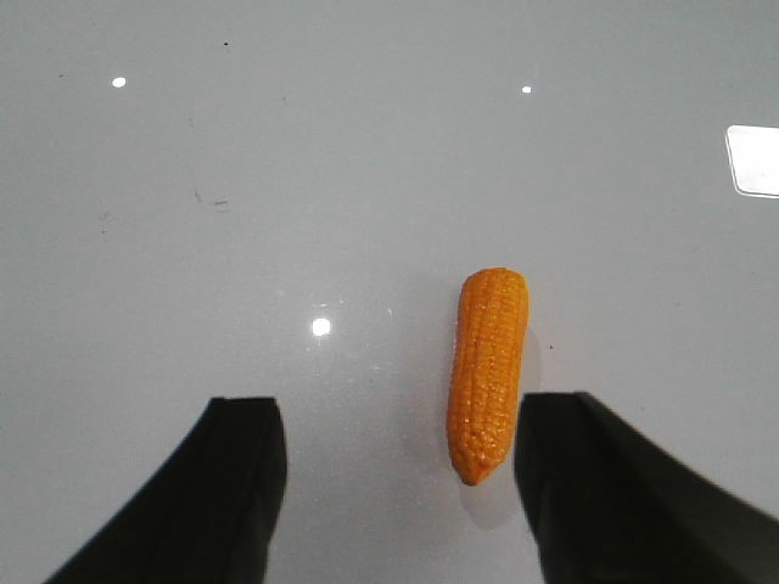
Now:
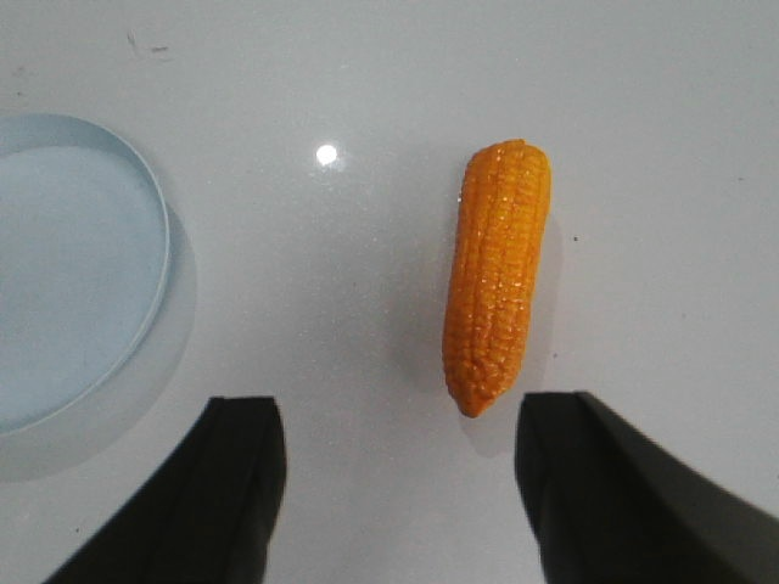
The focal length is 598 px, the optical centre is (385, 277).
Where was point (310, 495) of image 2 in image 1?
[326, 564]
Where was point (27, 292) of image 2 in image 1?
[88, 384]
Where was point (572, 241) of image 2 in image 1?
[549, 349]
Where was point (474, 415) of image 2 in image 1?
[473, 483]
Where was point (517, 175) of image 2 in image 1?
[502, 290]
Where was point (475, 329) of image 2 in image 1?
[473, 406]
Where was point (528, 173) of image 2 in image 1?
[510, 289]
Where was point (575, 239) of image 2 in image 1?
[550, 347]
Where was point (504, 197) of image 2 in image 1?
[493, 305]
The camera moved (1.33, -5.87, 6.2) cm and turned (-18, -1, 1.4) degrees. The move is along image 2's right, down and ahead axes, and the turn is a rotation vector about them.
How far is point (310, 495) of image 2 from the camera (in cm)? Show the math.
Same point in image 1: (326, 564)
Lens distortion: small
Corrected for the turn = (326, 564) rotated by (18, 1, -1.4) degrees = (346, 358)
Shift in y = 358 - 495 = -137 px
Pixels from centre = 358 - 277 = 81 px
Depth = (focal length · move down - pixels from centre · move ahead) / shift = (598 · (-5.87) - 81 · 6.2) / (-137) = (-3510.26 - 502.2) / (-137) = -4012.46 / (-137) = 29.3 cm
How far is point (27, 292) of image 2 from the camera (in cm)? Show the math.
Same point in image 1: (88, 384)
Lens distortion: small
Corrected for the turn = (88, 384) rotated by (18, 1, -1.4) degrees = (104, 201)
Shift in y = 201 - 292 = -91 px
Pixels from centre = 201 - 277 = -76 px
Depth = (focal length · move down - pixels from centre · move ahead) / shift = (598 · (-5.87) - (-76) · 6.2) / (-91) = (-3510.26 - (-471.2)) / (-91) = -3039.06 / (-91) = 33.4 cm
